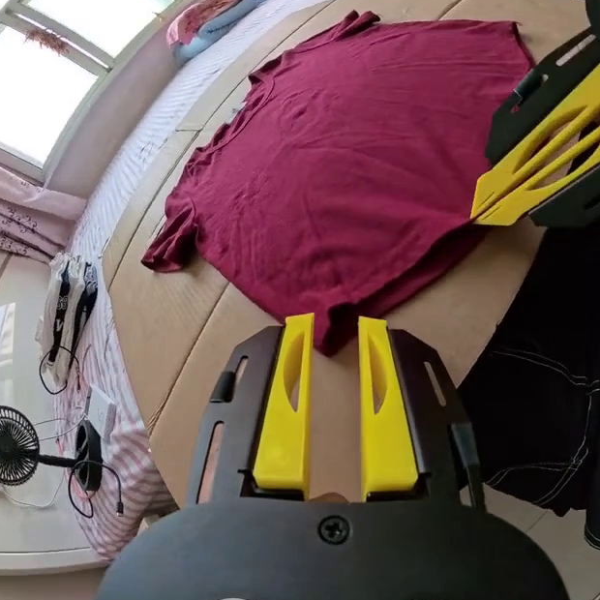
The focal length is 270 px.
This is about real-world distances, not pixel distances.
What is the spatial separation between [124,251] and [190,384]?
0.53 m

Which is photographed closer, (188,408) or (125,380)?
(188,408)

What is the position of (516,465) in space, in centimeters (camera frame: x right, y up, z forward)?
(18.1, -13.9, 15.6)

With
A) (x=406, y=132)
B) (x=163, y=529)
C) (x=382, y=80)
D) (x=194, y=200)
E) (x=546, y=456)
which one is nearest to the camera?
(x=163, y=529)

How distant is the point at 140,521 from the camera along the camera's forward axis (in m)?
0.43

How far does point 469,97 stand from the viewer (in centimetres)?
20.7

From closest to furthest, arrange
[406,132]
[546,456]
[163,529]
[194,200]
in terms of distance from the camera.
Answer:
[163,529], [546,456], [406,132], [194,200]

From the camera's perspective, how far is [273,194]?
0.32m

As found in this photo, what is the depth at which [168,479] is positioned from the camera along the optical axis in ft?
0.98

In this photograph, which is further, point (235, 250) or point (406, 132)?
point (235, 250)

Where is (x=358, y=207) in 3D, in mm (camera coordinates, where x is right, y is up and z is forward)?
(53, 86, 241)

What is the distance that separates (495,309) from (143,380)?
0.48m

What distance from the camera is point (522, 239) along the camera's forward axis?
0.16 metres

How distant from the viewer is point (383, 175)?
23.6 cm

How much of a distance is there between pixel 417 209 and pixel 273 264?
149 millimetres

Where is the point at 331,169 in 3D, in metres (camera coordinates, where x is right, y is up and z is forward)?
(0.032, 0.141, 0.275)

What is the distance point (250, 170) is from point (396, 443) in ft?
1.29

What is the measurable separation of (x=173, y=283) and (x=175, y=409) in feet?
0.64

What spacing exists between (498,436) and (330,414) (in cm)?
14.7

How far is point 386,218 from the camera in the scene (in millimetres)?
222

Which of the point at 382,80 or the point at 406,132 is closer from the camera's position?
the point at 406,132

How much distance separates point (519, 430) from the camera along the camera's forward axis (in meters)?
0.16

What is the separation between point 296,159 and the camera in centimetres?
31.5
